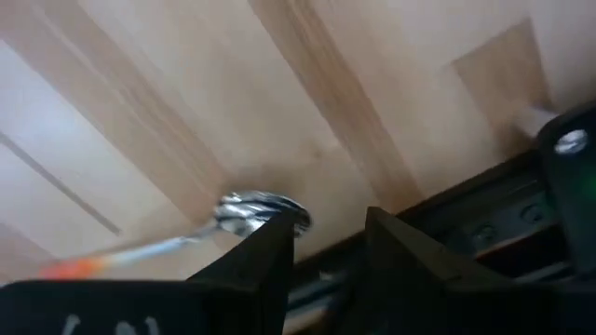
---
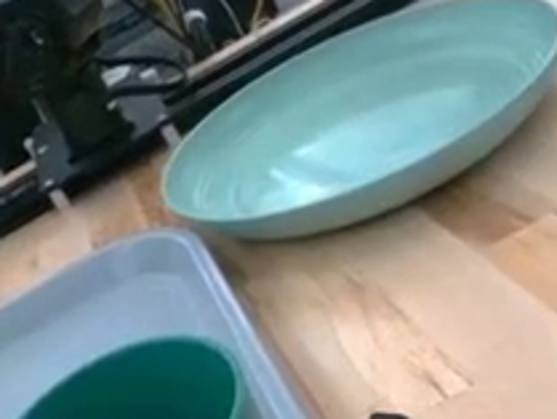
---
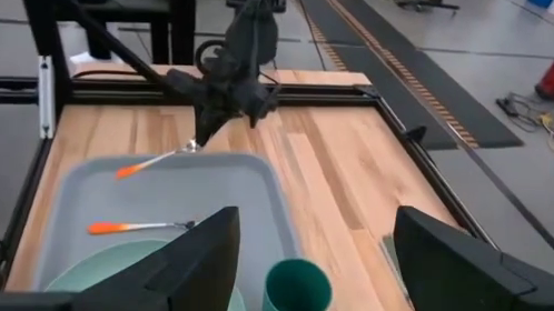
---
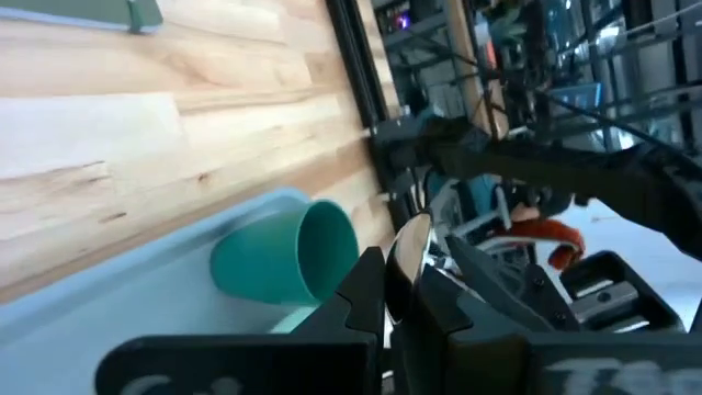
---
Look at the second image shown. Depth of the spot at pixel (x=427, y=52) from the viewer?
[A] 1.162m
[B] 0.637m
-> B
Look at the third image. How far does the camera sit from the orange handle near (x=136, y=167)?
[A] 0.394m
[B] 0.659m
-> B
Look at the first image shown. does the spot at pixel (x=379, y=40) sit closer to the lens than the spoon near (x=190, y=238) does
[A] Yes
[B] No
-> A
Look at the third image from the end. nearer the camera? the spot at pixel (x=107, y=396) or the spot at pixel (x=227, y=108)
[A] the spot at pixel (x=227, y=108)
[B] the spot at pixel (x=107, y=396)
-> B
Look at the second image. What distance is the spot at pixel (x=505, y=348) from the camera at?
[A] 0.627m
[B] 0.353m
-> B
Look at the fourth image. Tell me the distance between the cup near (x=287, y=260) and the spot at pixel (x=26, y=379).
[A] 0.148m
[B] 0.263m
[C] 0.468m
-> A
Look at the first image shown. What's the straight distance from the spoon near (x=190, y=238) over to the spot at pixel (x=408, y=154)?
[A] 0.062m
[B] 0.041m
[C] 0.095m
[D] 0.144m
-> D
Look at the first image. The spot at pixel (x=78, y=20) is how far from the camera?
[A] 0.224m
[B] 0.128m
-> B
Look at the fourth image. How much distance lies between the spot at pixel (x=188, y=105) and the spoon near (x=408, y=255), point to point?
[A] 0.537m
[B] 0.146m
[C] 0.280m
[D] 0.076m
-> C
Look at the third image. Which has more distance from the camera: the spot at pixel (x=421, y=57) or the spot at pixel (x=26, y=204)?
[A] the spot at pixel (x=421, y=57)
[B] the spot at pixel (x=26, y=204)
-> A
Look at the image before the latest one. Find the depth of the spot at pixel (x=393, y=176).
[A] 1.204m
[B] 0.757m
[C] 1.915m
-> B
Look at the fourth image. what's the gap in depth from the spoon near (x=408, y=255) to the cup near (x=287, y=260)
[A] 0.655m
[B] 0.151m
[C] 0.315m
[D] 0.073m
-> B
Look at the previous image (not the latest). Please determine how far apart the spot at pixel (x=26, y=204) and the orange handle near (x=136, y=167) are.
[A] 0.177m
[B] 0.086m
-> A
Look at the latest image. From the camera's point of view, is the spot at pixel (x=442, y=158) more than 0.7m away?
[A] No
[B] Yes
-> A
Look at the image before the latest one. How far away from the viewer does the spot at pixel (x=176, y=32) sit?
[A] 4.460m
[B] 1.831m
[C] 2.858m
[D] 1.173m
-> D
